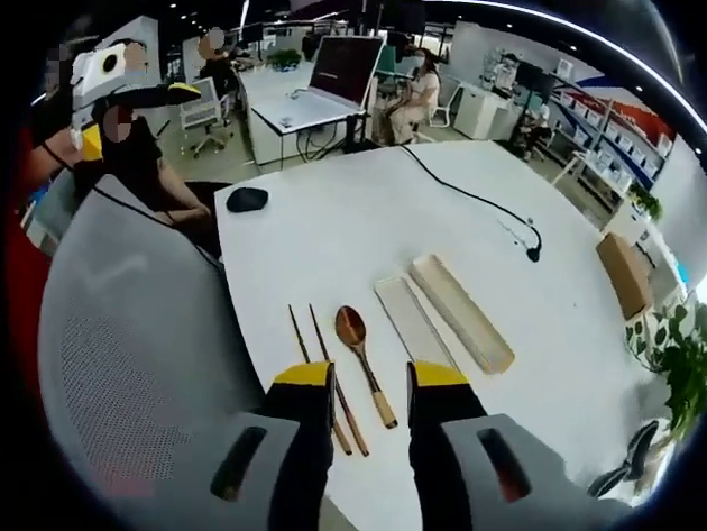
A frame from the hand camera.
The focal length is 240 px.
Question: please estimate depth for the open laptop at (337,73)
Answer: 0.587 m

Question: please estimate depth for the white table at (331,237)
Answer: 0.440 m

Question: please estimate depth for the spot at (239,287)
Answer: 0.361 m

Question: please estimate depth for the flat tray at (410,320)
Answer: 0.344 m

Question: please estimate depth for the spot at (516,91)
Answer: 2.513 m

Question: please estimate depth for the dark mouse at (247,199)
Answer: 0.464 m

